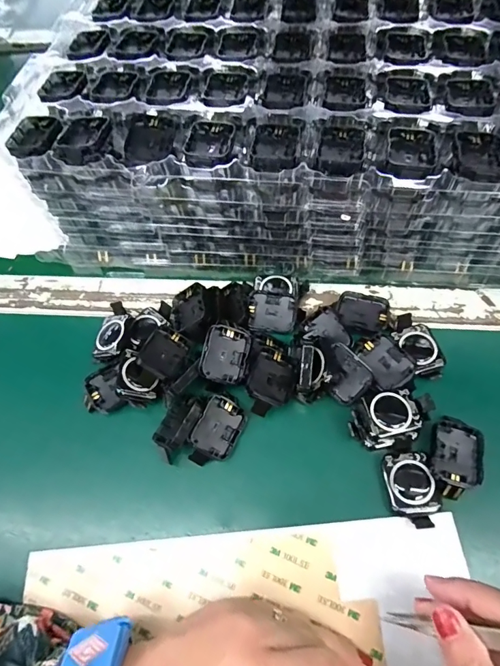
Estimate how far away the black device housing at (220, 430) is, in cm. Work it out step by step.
Opposite edges: (232, 398), (198, 465)
Physical span ≈ 5.4 cm
Span in pixels = √((232 − 198)² + (465 − 398)²) = 75 px
Focal length ≈ 410 px
Depth = focal length × physical span / span in pixels = 410 × 5.4 / 75 = 29.5 cm
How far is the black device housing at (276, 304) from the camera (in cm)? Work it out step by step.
Opposite edges: (273, 275), (273, 333)
Physical span ≈ 4.9 cm
Span in pixels = 333 − 275 = 58 px
Depth = focal length × physical span / span in pixels = 410 × 4.9 / 58 = 34.6 cm
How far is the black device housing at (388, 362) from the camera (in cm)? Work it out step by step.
Opposite edges: (373, 338), (403, 389)
Physical span ≈ 4.5 cm
Span in pixels = √((403 − 373)² + (389 − 338)²) = 59 px
Depth = focal length × physical span / span in pixels = 410 × 4.5 / 59 = 31.3 cm
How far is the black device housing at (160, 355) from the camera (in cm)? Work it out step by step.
Opposite edges: (144, 341), (185, 368)
Physical span ≈ 3.8 cm
Span in pixels = √((185 − 144)² + (368 − 341)²) = 49 px
Depth = focal length × physical span / span in pixels = 410 × 3.8 / 49 = 31.8 cm
